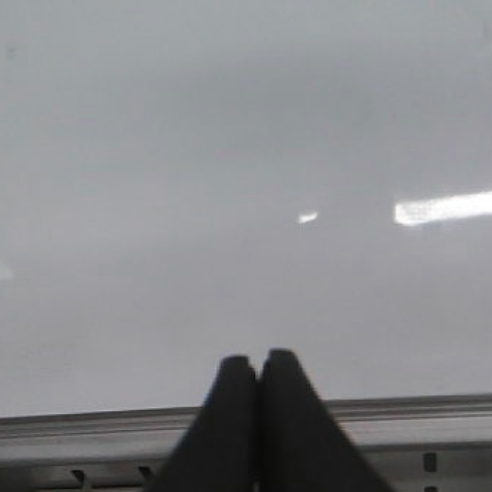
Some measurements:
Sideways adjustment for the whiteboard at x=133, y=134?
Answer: Left 5.1 centimetres
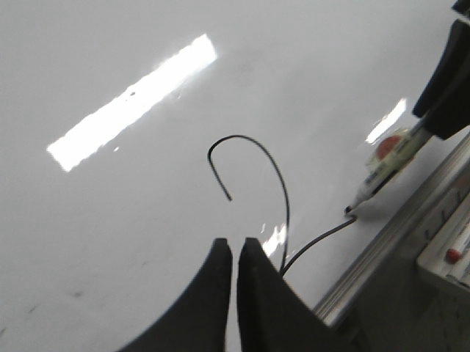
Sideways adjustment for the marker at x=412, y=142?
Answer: Right 13.4 centimetres
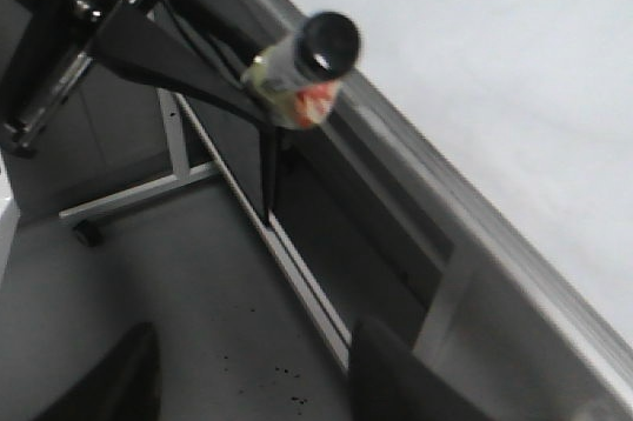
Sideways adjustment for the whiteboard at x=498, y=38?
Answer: Right 12.6 centimetres
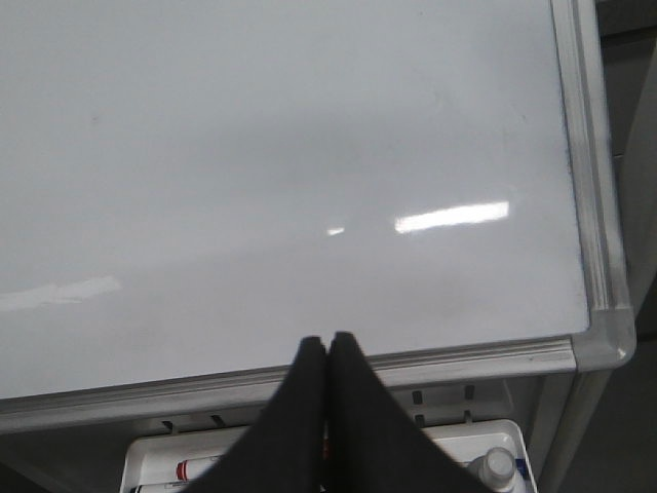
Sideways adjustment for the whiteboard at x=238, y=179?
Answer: Left 4.9 centimetres
